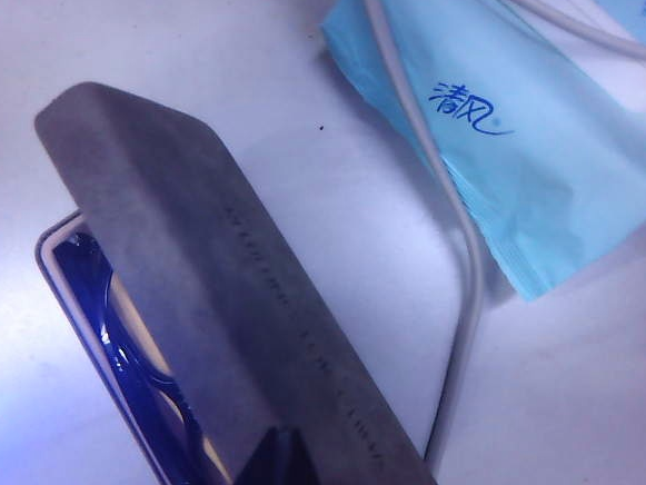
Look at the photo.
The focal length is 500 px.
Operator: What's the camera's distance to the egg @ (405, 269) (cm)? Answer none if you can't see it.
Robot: none
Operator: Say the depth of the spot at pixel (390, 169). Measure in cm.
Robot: The depth is 19 cm.
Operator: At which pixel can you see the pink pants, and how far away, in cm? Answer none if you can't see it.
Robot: none
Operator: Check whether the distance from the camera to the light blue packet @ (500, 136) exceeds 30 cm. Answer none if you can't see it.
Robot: No.
